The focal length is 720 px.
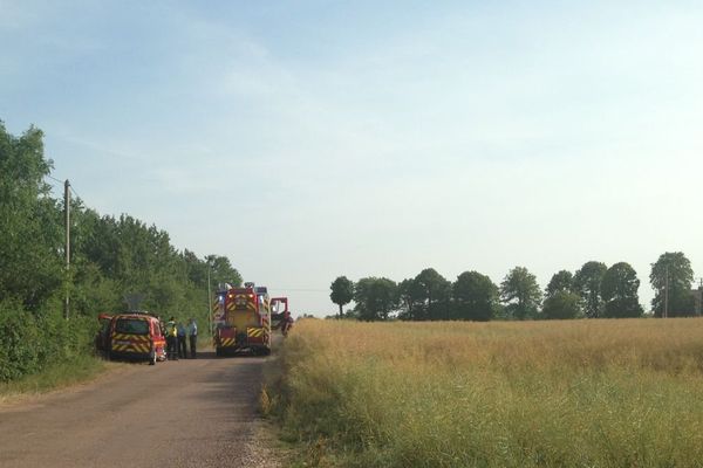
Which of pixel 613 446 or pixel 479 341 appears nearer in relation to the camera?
pixel 613 446

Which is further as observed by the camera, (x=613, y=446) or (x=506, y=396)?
(x=506, y=396)

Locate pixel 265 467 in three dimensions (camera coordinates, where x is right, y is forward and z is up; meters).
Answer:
(-1.09, 9.08, -2.96)

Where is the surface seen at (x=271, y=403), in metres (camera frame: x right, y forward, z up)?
(-1.58, 14.06, -3.33)

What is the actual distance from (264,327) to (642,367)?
21213mm

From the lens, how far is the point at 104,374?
22.2 meters

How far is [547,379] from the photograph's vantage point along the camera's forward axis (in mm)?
12914

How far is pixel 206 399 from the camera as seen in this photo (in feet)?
52.9

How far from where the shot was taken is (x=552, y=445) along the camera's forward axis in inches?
280

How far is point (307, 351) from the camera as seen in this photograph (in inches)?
754

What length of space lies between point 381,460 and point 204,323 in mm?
55021

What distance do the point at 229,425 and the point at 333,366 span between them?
7.52 ft

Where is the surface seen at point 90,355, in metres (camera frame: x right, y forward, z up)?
(-9.04, 24.83, -4.21)

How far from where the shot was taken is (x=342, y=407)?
36.6ft

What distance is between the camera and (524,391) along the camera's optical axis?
10680 millimetres

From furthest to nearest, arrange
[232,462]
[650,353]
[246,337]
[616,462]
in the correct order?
[246,337]
[650,353]
[232,462]
[616,462]

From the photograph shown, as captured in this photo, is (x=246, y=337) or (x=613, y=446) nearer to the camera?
(x=613, y=446)

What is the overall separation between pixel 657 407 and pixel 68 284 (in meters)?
16.8

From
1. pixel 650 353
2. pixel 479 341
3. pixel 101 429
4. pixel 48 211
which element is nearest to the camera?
pixel 101 429

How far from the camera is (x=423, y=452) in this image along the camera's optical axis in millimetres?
7664

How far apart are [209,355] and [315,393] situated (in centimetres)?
2532

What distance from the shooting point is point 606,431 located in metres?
6.95

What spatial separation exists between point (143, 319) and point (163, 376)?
21.3 ft
